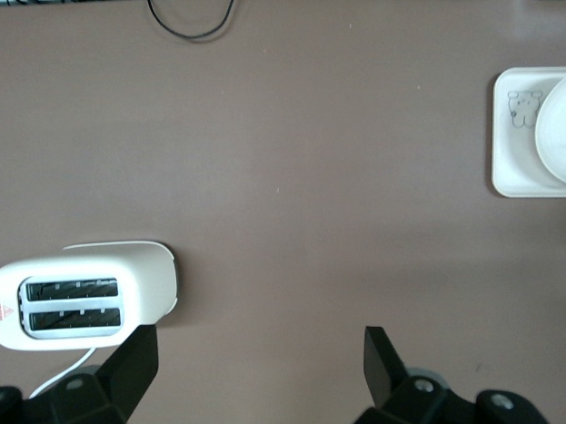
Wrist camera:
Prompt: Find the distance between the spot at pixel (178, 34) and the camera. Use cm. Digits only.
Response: 61

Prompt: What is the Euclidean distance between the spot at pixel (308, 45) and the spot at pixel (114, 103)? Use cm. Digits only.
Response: 36

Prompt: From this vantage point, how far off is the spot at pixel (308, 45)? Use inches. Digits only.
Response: 24

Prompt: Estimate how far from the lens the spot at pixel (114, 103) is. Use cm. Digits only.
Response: 62

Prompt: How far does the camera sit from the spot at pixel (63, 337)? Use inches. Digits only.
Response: 19

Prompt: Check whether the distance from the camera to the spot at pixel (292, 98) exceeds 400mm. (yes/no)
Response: yes

